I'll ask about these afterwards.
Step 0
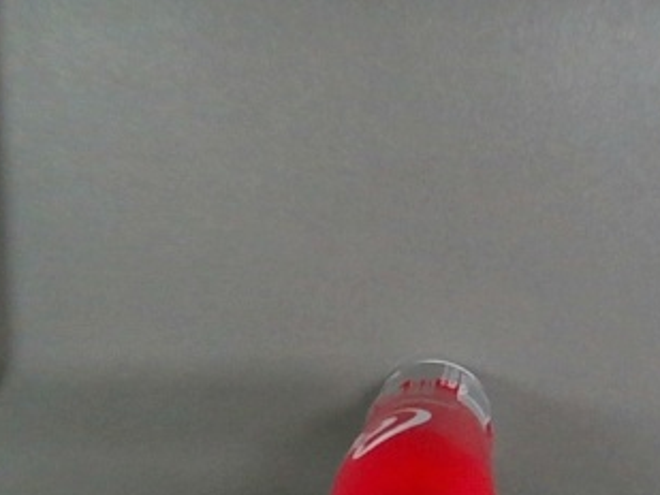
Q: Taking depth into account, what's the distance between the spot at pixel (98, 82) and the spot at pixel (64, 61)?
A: About 0.016 m.
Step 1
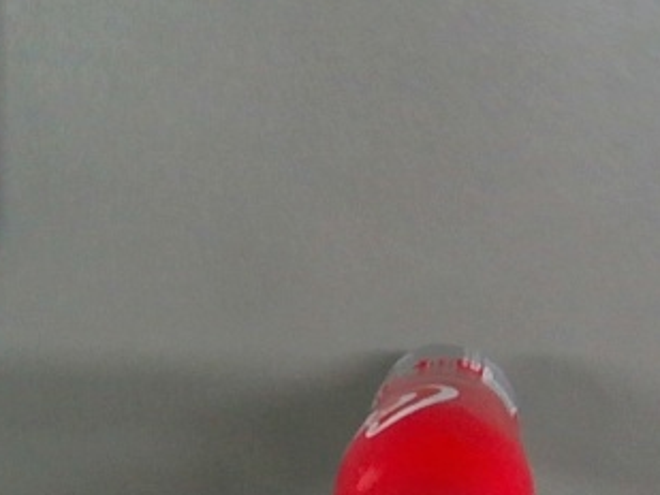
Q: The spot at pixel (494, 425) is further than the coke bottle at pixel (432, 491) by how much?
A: I'd say 0.029 m.
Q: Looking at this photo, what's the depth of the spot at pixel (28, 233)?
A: About 0.386 m from the camera.
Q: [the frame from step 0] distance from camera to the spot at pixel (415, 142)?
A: It's roughly 0.338 m from the lens.
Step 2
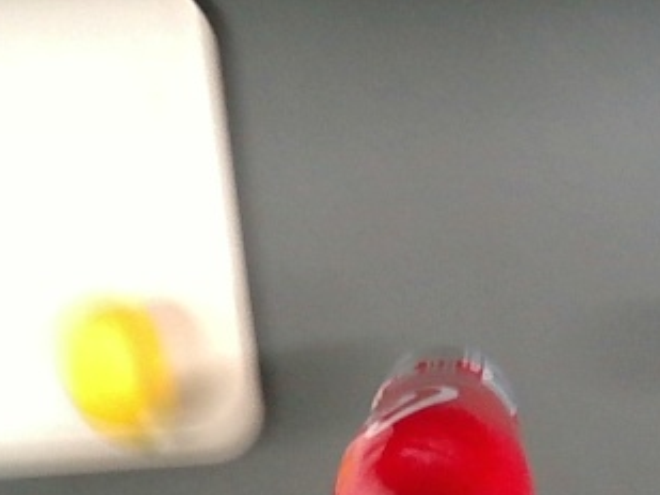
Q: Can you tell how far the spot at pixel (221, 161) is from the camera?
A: Its depth is about 0.458 m.
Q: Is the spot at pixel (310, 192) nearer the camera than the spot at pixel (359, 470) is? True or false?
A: false
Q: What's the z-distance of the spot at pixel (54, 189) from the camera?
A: Roughly 0.469 m.
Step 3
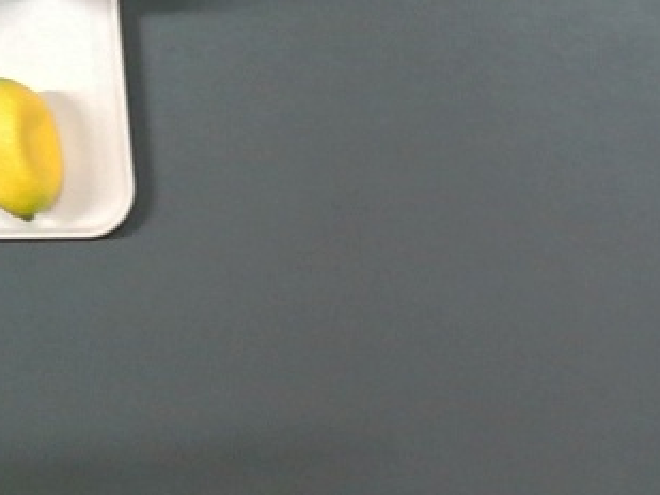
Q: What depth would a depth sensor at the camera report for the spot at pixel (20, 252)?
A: Close to 0.598 m.
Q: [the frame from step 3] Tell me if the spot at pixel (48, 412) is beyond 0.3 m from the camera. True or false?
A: true
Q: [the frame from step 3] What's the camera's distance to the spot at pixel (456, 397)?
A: The spot at pixel (456, 397) sits about 0.563 m away.
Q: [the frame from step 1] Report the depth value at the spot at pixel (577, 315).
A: Approximately 0.356 m.
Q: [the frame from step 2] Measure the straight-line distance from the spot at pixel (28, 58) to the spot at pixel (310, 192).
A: Best guess: 0.157 m.
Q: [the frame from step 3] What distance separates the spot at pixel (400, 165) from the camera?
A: Maybe 0.554 m.
